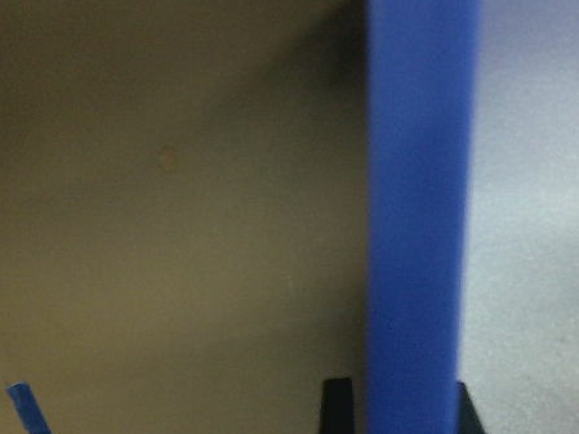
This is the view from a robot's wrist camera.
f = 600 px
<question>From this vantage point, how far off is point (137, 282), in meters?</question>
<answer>The estimated depth of point (137, 282) from the camera is 0.228 meters.</answer>
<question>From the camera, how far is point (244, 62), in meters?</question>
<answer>The distance from the camera to point (244, 62) is 0.203 meters.</answer>
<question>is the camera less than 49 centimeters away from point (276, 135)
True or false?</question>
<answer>True</answer>
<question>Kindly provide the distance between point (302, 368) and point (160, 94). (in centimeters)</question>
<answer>The segment joining point (302, 368) and point (160, 94) has a length of 11.3 centimeters.</answer>
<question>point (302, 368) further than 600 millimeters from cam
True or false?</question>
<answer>False</answer>
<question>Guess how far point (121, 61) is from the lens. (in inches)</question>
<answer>From the viewpoint of this photo, point (121, 61) is 8.3 inches away.</answer>
